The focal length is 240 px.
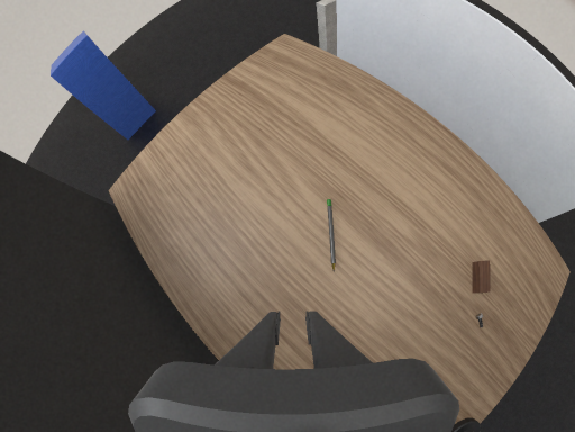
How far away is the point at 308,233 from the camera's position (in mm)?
440

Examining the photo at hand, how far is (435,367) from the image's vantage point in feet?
1.10

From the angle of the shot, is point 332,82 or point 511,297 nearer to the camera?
point 511,297

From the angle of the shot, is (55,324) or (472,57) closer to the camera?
(55,324)

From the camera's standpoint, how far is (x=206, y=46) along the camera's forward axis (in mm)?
1957

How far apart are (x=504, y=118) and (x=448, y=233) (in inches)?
19.43

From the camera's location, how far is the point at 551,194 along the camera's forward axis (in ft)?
1.52

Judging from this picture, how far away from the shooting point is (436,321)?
0.36 metres

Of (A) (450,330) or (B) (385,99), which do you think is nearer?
(A) (450,330)

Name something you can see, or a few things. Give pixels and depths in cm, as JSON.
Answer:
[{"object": "block", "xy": [481, 277], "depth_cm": 34.2}, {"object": "pen", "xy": [331, 233], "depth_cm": 42.6}]

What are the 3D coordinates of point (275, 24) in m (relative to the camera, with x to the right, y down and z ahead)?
(-0.118, -1.916, 1.901)

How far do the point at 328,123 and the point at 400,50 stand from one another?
0.49m

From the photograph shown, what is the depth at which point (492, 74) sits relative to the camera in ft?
1.39

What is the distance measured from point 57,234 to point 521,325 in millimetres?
963

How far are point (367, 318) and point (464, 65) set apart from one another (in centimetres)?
73.7

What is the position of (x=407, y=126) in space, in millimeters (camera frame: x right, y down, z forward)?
(264, -197, 467)

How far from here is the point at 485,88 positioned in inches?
18.81

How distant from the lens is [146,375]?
0.27 m
